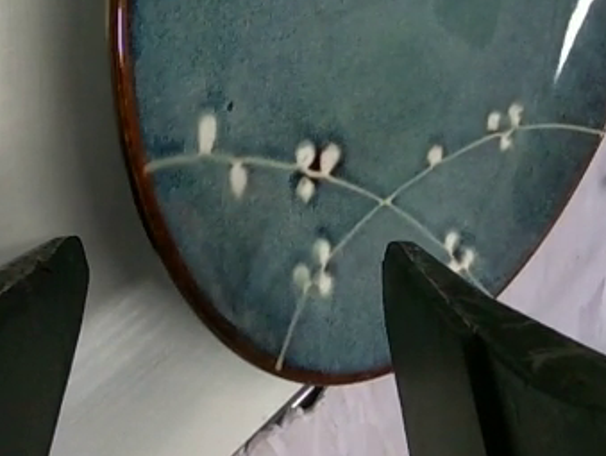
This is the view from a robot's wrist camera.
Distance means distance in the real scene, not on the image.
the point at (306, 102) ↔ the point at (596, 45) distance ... 132 millimetres.
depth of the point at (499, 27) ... 226 millimetres.
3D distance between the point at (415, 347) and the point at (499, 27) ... 144 millimetres.
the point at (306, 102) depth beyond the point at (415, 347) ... 57 millimetres.
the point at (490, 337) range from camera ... 94 millimetres.
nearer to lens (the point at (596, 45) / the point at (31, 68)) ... The point at (31, 68).
